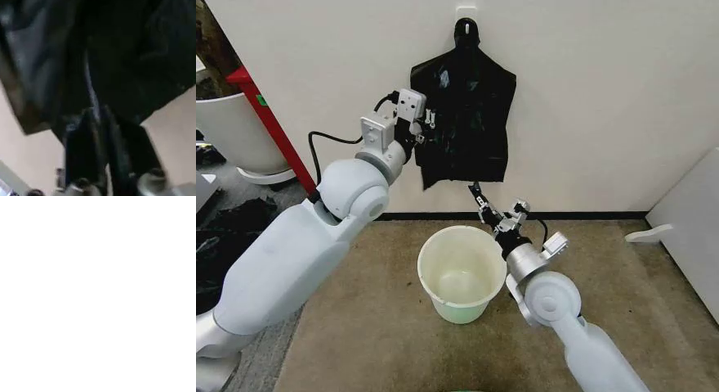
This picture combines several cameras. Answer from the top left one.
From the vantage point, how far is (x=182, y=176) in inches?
20.57

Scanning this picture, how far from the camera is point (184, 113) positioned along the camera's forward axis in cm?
45.1

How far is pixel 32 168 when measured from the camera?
2.210 ft

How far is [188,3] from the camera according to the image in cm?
28.3

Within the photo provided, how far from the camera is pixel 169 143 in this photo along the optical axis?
0.49 metres

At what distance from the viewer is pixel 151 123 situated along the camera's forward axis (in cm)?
48.1

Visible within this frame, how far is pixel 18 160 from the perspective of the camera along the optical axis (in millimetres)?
672

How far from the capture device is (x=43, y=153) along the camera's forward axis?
62.2 cm

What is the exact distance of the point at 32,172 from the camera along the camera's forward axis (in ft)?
2.25

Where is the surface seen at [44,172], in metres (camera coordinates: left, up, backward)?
(0.155, -0.162, -0.668)
